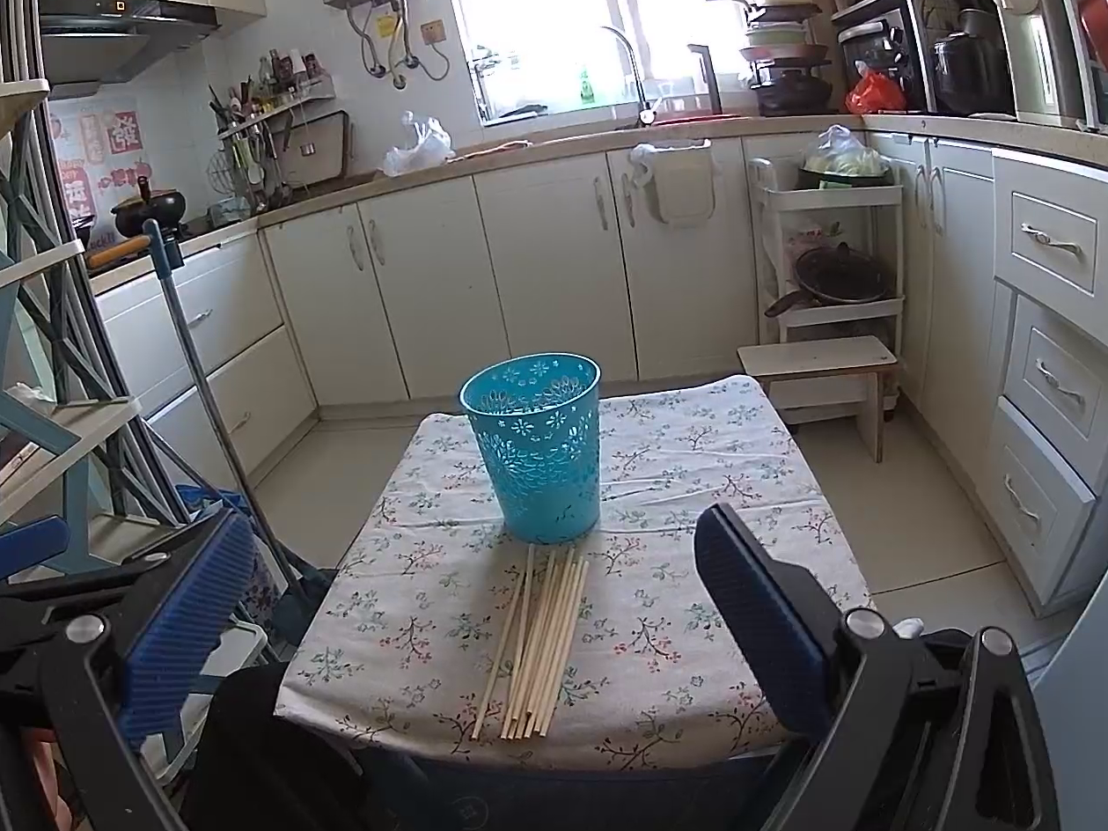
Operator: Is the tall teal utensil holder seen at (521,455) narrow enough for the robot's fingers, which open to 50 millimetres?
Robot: no
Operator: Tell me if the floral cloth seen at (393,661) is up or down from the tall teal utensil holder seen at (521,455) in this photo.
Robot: down
